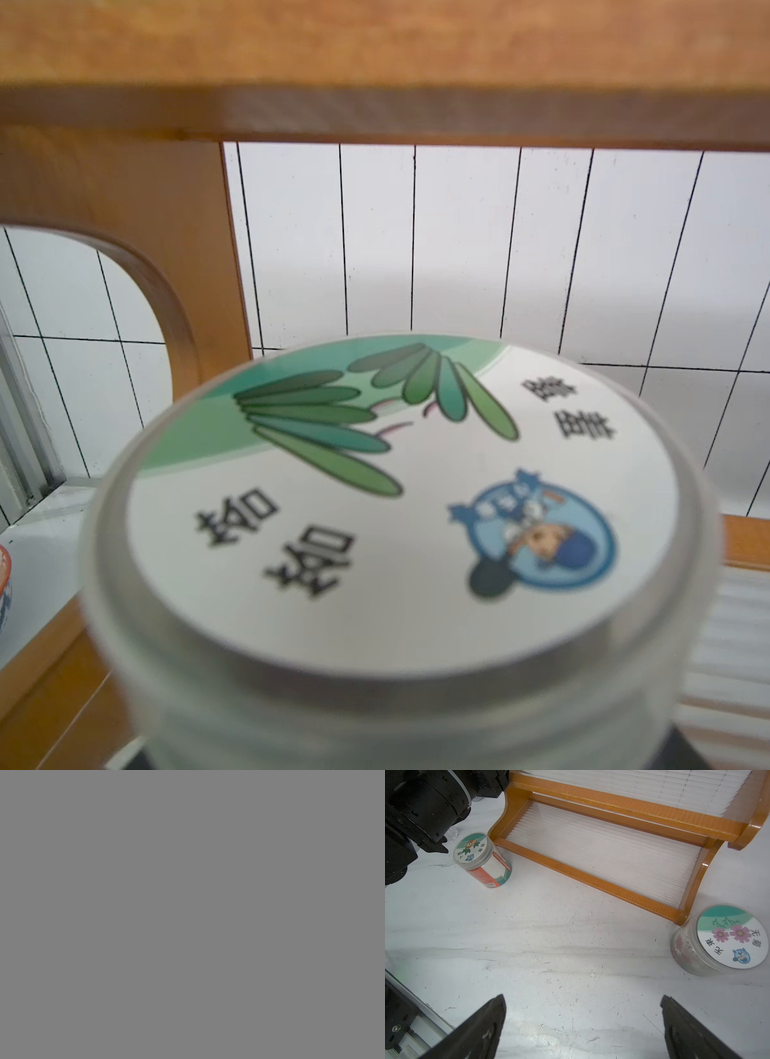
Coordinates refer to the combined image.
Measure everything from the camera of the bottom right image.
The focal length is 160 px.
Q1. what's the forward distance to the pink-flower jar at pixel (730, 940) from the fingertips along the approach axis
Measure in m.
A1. 0.102 meters

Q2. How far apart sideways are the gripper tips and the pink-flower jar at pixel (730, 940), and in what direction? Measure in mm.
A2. 180 millimeters to the right

